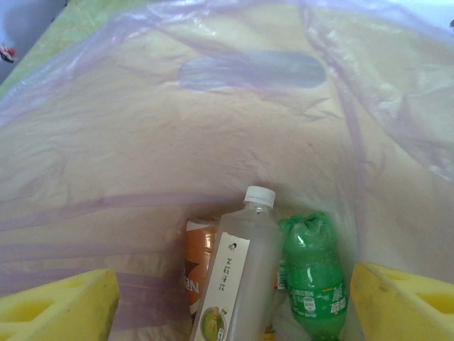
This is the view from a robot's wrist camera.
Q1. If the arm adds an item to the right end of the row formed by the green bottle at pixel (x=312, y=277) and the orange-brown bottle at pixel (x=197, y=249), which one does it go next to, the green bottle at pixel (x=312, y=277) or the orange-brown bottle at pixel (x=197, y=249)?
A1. the green bottle

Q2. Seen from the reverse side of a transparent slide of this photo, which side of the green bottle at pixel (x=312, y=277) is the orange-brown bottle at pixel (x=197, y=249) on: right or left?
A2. right

